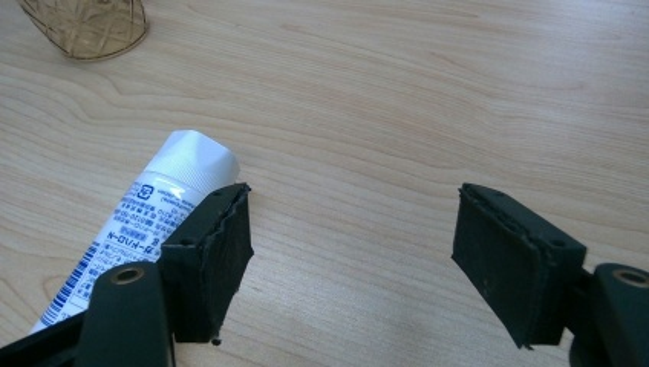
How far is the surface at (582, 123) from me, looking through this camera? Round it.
roughly 0.19 m
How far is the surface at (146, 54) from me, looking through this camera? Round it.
roughly 0.25 m
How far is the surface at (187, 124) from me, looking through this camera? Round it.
roughly 0.21 m
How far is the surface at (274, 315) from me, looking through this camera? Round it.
roughly 0.14 m
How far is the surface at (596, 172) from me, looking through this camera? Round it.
roughly 0.18 m
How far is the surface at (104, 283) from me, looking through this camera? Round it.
roughly 0.06 m
